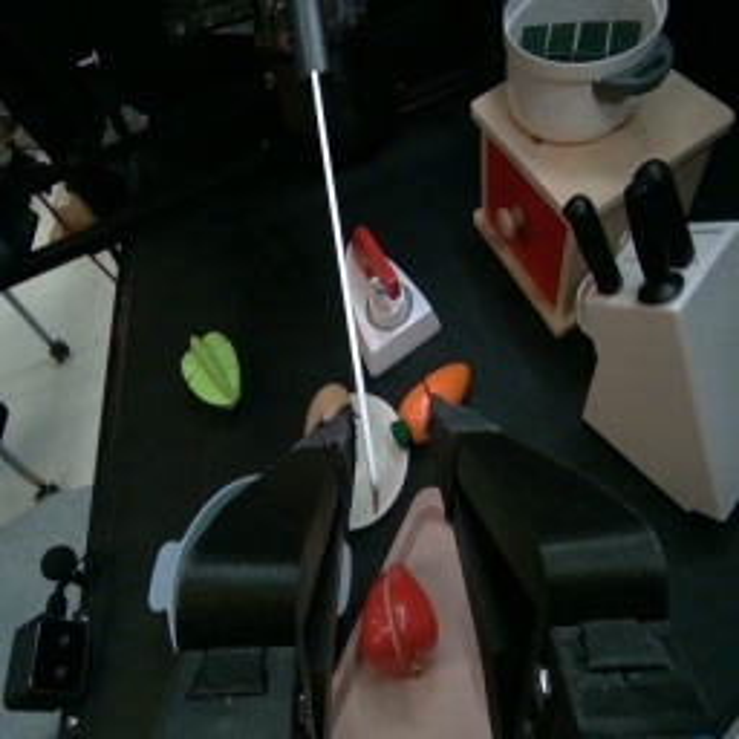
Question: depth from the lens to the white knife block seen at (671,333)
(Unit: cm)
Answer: I'd say 26.5 centimeters.

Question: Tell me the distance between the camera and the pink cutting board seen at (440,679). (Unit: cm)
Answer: Close to 31.5 centimeters.

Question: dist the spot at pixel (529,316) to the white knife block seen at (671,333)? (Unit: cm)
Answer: ~17.8 centimeters

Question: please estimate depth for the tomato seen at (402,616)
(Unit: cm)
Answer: 29.7 centimeters.

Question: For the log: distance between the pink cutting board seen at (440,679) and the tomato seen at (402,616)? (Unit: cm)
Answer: Close to 5.2 centimeters.

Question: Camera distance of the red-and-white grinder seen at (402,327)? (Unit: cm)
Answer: Around 43.5 centimeters.

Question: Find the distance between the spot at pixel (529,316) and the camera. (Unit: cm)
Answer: Depth: 43.9 centimeters.

